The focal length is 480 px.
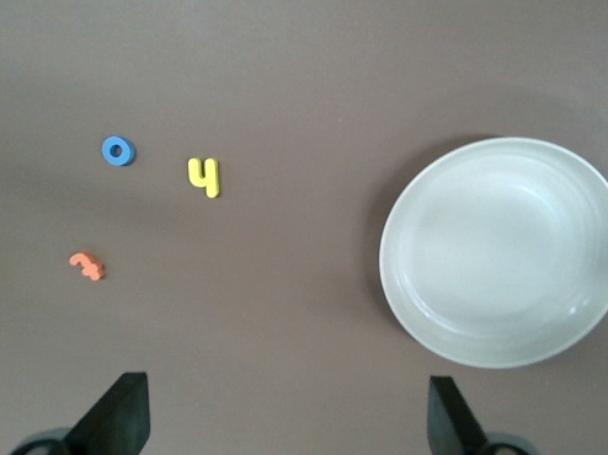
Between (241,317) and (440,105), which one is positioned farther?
(241,317)

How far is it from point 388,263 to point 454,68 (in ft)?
0.55

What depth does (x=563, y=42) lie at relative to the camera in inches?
13.94

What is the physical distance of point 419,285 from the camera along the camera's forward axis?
16.38 inches

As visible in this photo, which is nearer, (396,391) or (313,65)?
(313,65)

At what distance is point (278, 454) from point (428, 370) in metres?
0.18

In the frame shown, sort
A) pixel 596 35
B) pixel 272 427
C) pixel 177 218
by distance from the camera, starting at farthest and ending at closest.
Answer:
pixel 272 427 > pixel 177 218 > pixel 596 35

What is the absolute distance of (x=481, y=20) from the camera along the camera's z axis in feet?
1.17

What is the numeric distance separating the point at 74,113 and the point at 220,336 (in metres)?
0.24

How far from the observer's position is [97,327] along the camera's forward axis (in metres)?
0.47

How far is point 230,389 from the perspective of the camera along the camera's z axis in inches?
18.66

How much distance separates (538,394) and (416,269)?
0.565ft

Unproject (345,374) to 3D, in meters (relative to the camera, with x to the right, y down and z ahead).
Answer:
(0.039, 0.140, 0.455)

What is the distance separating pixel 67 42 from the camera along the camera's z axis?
398 mm

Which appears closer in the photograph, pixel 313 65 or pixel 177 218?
pixel 313 65

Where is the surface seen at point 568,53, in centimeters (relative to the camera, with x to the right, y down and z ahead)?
(20.6, -13.6, 35.6)

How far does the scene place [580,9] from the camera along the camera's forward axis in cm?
34.6

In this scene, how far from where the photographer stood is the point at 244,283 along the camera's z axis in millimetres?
441

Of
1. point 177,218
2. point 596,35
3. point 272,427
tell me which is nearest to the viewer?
point 596,35

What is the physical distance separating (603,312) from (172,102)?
399mm

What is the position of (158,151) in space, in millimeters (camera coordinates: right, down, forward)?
(-126, -66, 416)

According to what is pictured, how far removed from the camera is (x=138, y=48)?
15.46 inches

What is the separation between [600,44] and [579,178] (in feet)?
0.34
